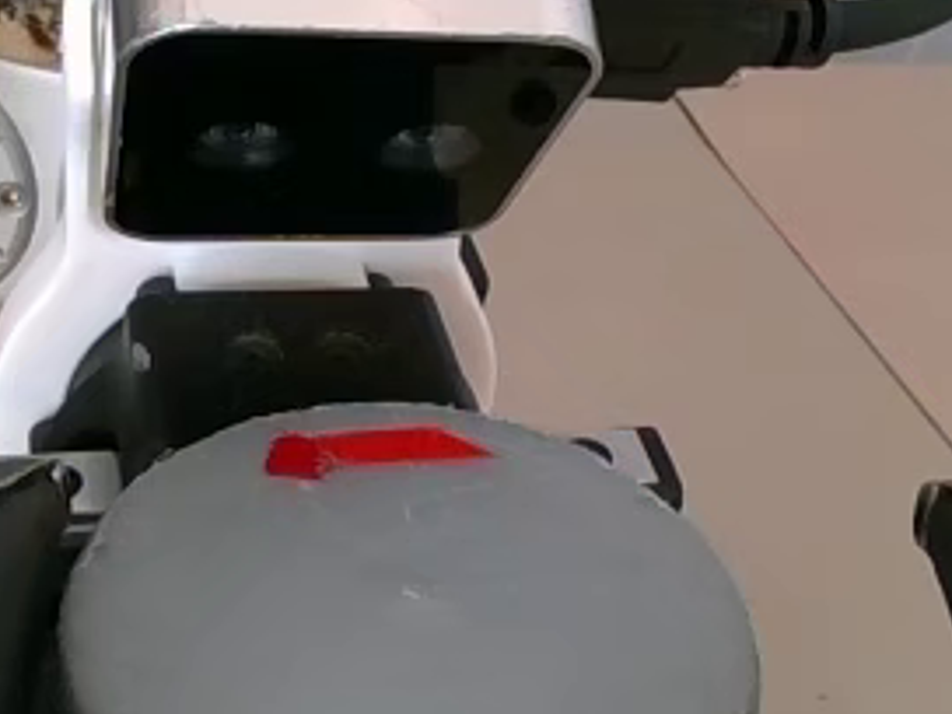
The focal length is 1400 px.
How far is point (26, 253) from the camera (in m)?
0.221
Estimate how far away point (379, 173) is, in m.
0.135
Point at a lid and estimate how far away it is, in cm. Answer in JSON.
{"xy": [400, 659], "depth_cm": 8.7}
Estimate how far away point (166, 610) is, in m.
0.092
